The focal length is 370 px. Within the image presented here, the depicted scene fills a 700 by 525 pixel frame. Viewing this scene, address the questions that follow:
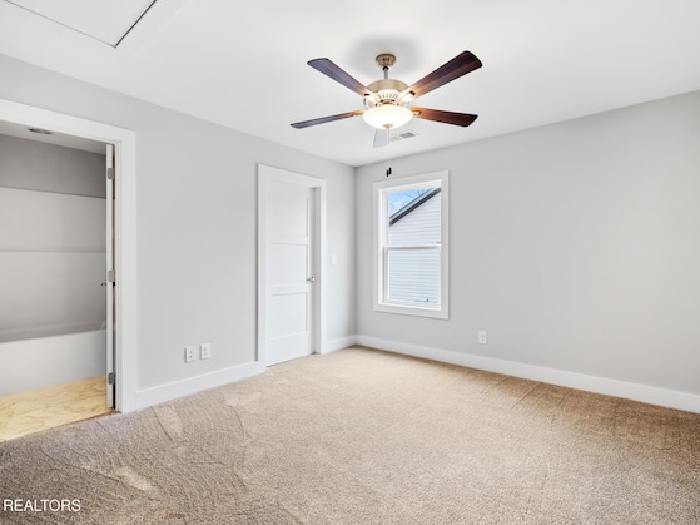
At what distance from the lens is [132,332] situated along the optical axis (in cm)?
294

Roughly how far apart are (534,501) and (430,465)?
55cm

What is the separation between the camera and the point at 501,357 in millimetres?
3672

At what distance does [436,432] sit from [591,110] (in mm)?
2908

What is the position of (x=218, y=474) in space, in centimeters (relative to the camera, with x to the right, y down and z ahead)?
(-71, 115, 202)

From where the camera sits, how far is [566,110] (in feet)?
9.92

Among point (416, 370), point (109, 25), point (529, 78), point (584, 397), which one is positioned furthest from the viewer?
point (416, 370)

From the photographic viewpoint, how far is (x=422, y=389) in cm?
327

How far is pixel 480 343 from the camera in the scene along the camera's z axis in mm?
3825

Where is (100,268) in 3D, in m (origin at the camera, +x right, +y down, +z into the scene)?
(-2.93, 0.07, 4.48)

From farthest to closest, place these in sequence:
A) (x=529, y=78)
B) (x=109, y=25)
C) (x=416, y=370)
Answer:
1. (x=416, y=370)
2. (x=529, y=78)
3. (x=109, y=25)

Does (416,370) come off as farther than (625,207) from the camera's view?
Yes

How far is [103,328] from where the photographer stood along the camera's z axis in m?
4.17

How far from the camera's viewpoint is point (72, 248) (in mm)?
4366

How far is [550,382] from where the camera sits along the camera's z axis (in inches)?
131

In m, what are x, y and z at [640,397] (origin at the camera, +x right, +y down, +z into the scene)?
(2.37, 1.10, 2.86)

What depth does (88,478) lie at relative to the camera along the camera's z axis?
2028mm

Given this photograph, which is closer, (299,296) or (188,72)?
(188,72)

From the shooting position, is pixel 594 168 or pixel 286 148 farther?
pixel 286 148

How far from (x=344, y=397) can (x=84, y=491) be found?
176cm

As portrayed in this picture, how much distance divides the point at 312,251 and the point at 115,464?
2.89 m

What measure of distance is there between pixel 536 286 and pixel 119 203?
367 centimetres

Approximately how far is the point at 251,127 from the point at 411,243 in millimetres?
2228
